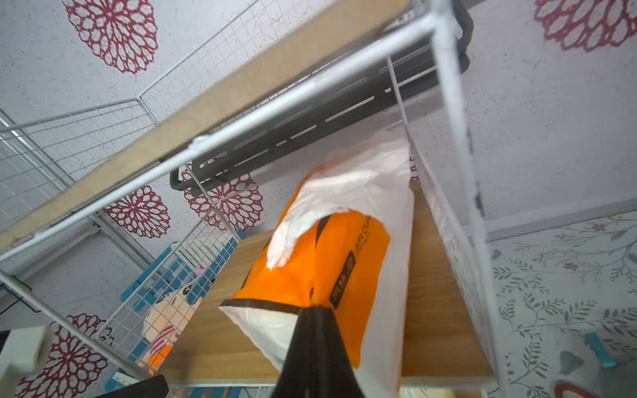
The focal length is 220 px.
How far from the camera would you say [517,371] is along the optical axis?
289 millimetres

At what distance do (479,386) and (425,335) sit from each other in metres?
0.03

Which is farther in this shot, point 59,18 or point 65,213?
point 59,18

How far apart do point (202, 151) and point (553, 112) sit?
1.744ft

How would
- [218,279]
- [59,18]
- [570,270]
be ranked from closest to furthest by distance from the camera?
1. [218,279]
2. [570,270]
3. [59,18]

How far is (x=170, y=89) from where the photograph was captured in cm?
43.5

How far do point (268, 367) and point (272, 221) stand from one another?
0.41m

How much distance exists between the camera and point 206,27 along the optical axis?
37.2 cm

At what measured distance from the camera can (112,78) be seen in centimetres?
43.9

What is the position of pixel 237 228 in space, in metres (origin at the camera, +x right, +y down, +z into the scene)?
(-0.215, 0.085, 0.608)

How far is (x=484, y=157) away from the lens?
16.49 inches

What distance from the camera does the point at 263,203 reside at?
1.819ft

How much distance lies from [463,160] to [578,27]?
46.6 centimetres

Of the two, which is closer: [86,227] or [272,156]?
[272,156]

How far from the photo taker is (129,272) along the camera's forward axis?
0.68 meters

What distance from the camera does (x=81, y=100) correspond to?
18.62 inches

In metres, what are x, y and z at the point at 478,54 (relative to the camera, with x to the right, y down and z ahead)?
(0.253, -0.203, 0.345)
